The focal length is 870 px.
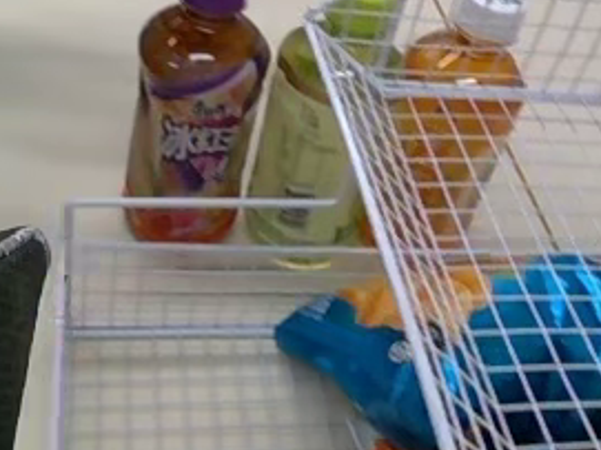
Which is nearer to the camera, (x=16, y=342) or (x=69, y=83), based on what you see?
(x=16, y=342)

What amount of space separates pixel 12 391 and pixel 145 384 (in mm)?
312

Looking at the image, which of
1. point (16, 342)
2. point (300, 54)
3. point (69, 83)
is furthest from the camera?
point (69, 83)

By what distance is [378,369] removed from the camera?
12.43 inches

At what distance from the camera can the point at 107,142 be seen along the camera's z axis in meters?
0.504

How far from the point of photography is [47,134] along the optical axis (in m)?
0.499

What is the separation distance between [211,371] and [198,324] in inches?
1.01

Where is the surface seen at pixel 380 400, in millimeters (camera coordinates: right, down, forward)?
(27, 61, 307)

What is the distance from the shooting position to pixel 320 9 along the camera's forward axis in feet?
1.013

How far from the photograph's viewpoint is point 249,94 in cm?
39.9

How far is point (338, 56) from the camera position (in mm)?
311

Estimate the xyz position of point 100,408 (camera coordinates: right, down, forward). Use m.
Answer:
(-0.087, 0.080, 0.382)

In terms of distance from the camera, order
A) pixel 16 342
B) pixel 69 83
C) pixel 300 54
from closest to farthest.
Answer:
1. pixel 16 342
2. pixel 300 54
3. pixel 69 83

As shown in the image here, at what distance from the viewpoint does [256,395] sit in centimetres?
40.3

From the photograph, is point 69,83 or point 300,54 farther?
point 69,83

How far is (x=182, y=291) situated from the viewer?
43.6cm

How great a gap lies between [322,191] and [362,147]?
15.7cm

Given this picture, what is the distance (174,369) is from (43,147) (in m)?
0.166

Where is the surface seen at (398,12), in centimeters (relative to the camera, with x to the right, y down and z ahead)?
(3.6, -7.9, 32.0)

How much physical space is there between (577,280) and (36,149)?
0.304m

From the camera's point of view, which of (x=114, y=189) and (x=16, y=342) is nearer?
(x=16, y=342)

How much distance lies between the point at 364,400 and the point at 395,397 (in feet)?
0.062

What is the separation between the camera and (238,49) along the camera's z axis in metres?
0.387
